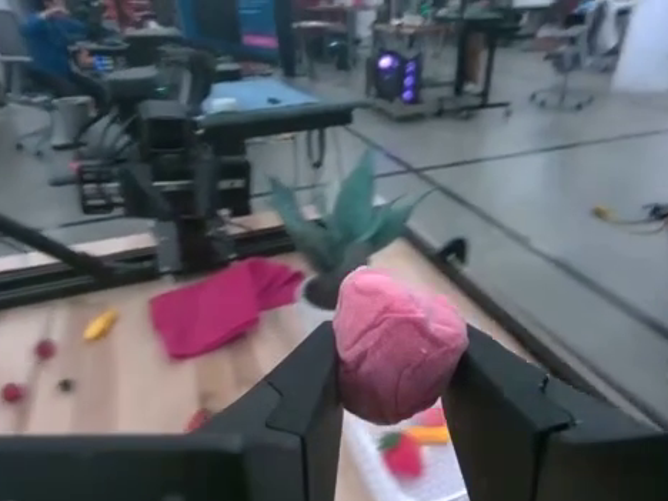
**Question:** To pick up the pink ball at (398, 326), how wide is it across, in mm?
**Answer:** Something like 25 mm.

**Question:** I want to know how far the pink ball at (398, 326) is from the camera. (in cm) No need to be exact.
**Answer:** About 9 cm from the camera.

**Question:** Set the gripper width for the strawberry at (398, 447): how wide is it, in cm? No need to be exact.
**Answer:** Around 3 cm across.

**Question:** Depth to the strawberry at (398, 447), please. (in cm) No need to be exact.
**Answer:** The strawberry at (398, 447) sits about 44 cm away.

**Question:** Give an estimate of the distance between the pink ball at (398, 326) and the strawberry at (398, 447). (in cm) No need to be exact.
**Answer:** Estimated: 39 cm.

